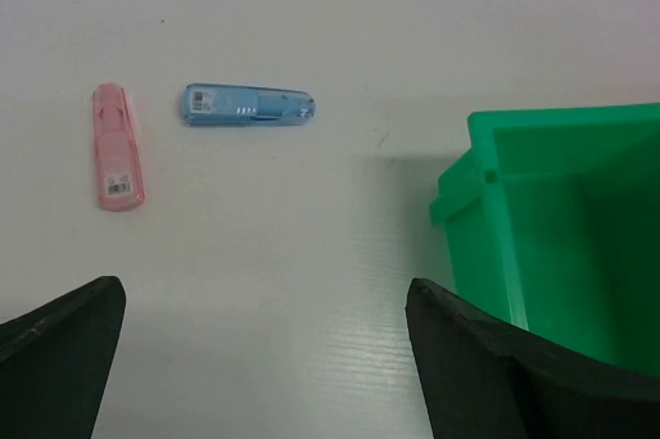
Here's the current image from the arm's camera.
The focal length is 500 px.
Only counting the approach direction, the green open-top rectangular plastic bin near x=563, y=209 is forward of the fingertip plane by 0.13 m.
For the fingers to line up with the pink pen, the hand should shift 0.10 m left.
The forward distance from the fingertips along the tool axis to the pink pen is 0.16 m.
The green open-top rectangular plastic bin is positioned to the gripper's right.
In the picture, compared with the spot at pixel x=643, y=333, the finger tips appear higher.
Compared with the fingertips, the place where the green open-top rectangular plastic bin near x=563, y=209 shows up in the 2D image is higher.
